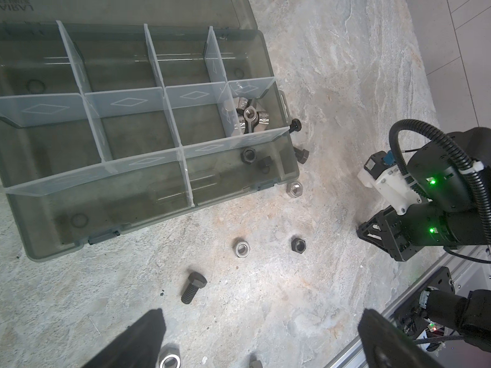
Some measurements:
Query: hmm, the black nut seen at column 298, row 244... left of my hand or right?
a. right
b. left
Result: a
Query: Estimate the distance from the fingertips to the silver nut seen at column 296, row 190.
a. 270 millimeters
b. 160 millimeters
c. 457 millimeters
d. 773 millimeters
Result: a
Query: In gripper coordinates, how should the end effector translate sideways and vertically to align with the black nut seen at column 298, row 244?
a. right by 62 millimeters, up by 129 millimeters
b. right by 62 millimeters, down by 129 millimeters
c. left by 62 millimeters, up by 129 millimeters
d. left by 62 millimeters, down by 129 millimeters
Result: b
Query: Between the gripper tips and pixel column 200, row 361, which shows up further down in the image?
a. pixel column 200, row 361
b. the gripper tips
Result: a
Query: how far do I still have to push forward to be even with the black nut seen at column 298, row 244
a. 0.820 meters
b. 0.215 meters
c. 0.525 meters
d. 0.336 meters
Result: b
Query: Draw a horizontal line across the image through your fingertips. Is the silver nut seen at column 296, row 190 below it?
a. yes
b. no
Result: b
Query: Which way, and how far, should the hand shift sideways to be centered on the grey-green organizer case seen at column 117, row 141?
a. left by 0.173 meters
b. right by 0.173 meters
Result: a
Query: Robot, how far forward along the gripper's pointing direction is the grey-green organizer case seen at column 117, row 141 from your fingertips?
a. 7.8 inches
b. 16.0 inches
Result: a
